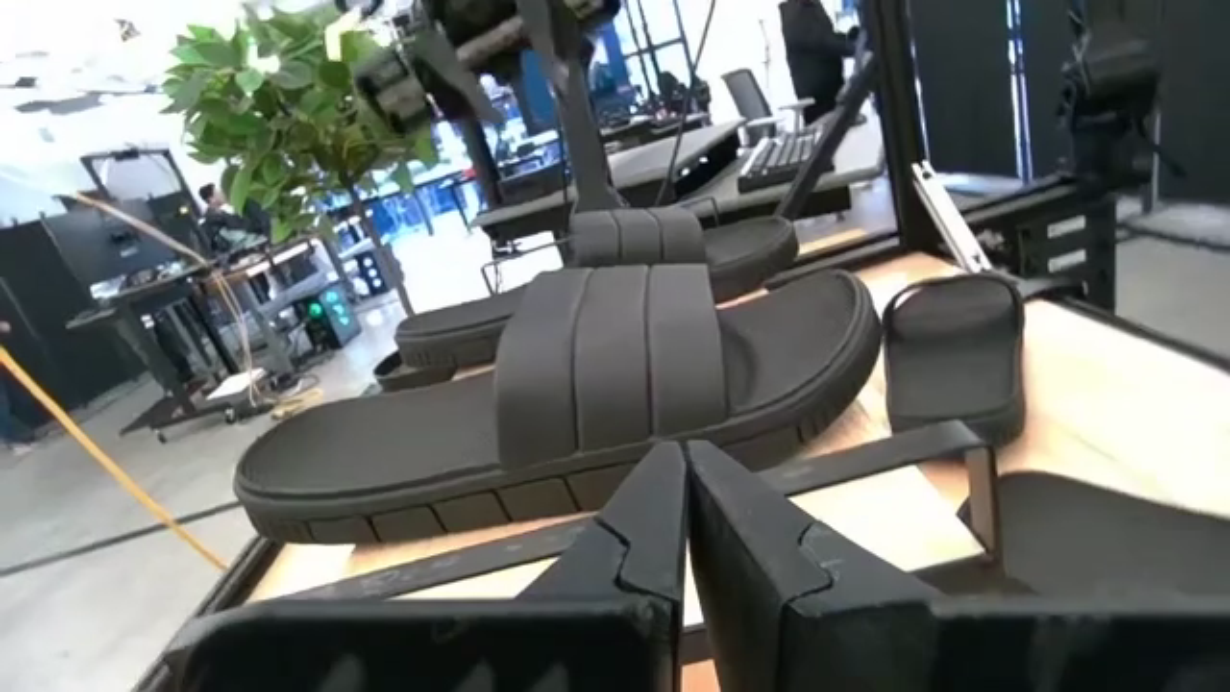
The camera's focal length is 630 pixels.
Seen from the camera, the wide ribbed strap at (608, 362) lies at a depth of 19.4cm.
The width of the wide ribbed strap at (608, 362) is 7.2cm.
